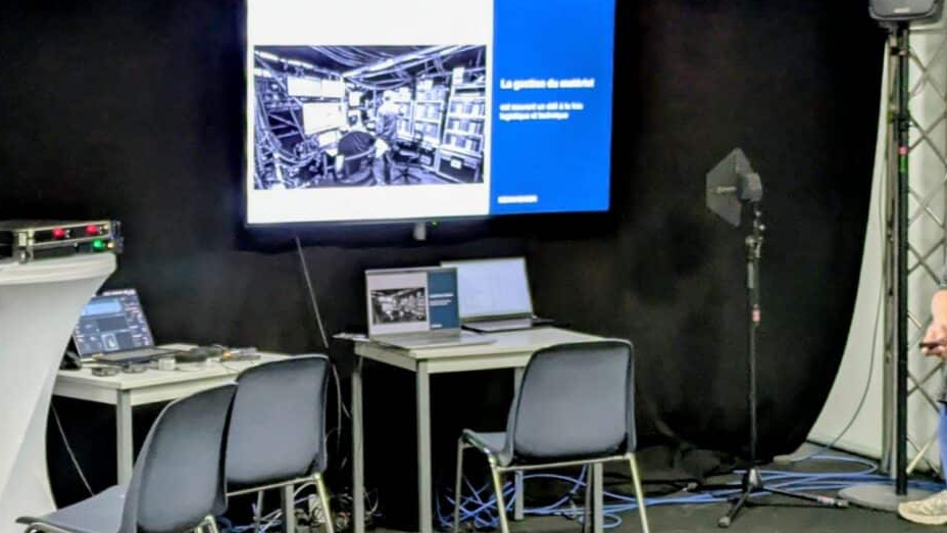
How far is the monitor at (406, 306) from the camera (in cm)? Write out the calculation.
Edges: (365, 302), (459, 302)
Actual size ~ 34.3 cm
Size in the image = 459 - 365 = 94 px
Focal length ~ 1510 px
Depth = focal length * actual size / size in the image = 1510 * 34.3 / 94 = 551.0 cm
